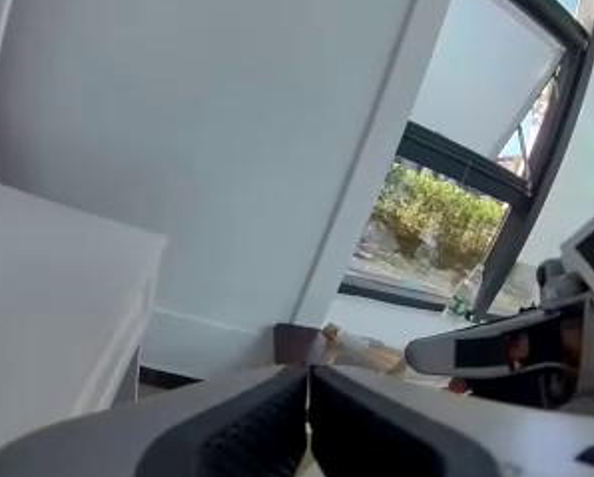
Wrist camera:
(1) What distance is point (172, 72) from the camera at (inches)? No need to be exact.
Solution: 25 in.
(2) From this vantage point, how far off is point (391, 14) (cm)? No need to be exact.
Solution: 64 cm.
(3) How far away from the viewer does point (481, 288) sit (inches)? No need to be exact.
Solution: 53 in.
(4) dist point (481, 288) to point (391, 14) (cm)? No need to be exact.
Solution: 127 cm.
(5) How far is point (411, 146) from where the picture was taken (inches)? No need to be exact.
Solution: 40 in.
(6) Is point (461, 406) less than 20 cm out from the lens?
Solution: Yep.
